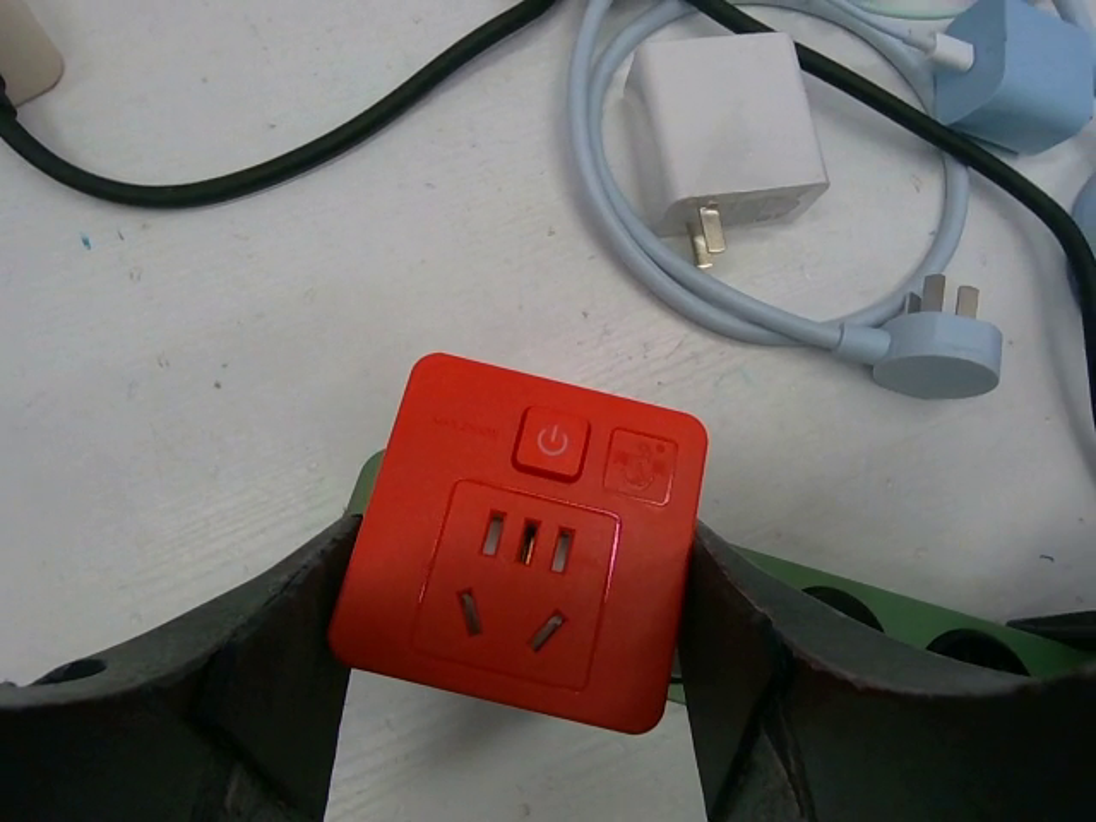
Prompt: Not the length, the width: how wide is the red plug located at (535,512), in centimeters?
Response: 5.7 centimeters.

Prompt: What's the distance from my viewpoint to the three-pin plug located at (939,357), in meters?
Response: 0.201 meters.

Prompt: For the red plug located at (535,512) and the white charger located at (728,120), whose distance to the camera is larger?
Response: The white charger.

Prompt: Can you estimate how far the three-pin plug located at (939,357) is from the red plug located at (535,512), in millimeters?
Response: 150 millimeters.

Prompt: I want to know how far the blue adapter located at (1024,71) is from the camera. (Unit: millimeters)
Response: 218 millimeters.

